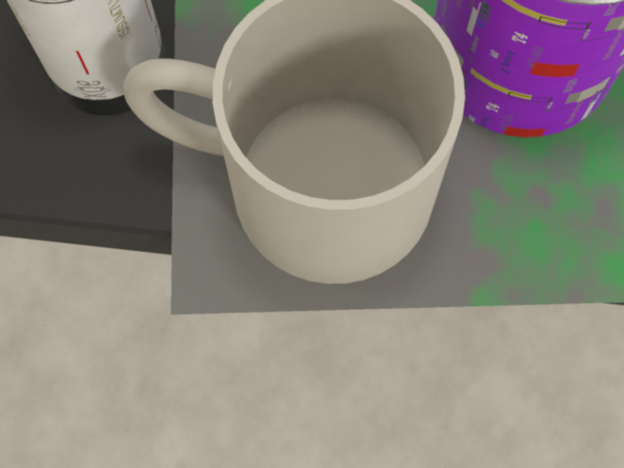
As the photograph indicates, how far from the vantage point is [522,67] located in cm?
34.8

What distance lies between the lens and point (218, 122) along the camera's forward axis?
31.4 cm

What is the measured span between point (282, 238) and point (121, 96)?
0.317 feet

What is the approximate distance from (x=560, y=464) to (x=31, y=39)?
960 mm

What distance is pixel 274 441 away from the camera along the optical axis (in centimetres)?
118.8

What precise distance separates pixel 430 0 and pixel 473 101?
0.060 metres

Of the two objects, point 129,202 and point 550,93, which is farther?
point 129,202

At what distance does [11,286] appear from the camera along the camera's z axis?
1244mm

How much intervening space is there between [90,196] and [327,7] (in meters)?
0.125

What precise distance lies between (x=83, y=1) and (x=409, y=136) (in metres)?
0.137

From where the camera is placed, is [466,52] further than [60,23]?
Yes

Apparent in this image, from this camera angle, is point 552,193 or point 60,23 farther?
point 552,193

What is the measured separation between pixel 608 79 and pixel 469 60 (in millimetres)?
51

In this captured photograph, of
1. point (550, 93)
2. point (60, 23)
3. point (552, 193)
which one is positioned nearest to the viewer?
point (60, 23)

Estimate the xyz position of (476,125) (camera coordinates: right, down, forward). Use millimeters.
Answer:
(65, -43, 407)

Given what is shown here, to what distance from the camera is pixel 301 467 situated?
117.9cm

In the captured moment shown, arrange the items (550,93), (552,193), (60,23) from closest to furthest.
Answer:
(60,23), (550,93), (552,193)

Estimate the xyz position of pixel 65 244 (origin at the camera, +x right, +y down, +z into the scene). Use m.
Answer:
(-0.301, 0.013, 1.260)

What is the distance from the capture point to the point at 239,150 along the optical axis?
1.021ft

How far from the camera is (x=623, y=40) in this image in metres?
0.334

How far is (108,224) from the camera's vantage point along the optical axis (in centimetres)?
39.6

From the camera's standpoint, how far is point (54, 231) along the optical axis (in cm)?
40.7

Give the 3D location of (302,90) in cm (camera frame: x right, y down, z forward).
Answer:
(-0.4, -5.5, 39.4)
